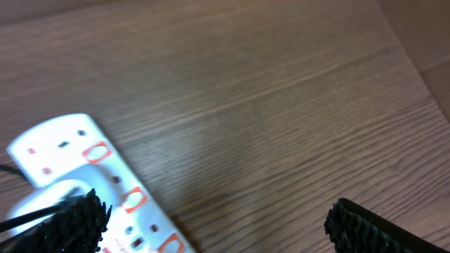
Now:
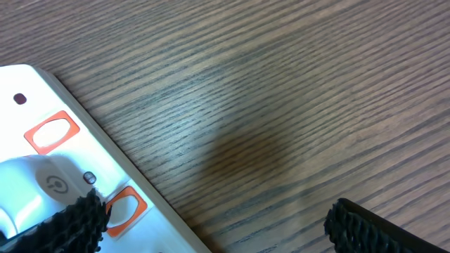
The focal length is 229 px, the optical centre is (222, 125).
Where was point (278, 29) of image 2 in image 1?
[228, 103]
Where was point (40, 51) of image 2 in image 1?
[86, 104]
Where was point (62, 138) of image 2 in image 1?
[102, 156]
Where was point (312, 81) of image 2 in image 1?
[246, 133]
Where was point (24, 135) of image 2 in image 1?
[82, 153]
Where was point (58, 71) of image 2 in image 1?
[96, 117]
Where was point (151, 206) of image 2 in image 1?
[150, 198]
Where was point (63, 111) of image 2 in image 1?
[102, 141]
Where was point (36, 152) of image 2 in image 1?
[89, 162]
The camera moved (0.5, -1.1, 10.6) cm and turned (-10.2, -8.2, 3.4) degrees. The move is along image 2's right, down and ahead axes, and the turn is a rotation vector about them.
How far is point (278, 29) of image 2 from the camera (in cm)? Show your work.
In image 1: (228, 103)
Lens distortion: small
With the camera's turn undone = (228, 103) rotated by (10.2, 8.2, -3.4) degrees = (259, 59)
Shift in y = 59 − 29 = 30 px
Pixels from centre = 59 − 125 = -66 px
Depth = (focal length × move down − pixels from centre × move ahead) ÷ shift = (229 × (-1.1) − (-66) × 10.6) ÷ 30 = (-251.9 − (-699.6)) ÷ 30 = 447.7 ÷ 30 = 14.9 cm
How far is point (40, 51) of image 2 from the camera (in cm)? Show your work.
In image 1: (86, 104)
Lens distortion: small
With the camera's turn undone = (86, 104) rotated by (10.2, 8.2, -3.4) degrees = (122, 72)
Shift in x = 122 − 40 = 82 px
Pixels from centre = 122 − 222 = -100 px
Depth = (focal length × move right − pixels from centre × move ahead) ÷ shift = (229 × 0.5 − (-100) × 10.6) ÷ 82 = (114.5 − (-1060)) ÷ 82 = 1174.5 ÷ 82 = 14.3 cm
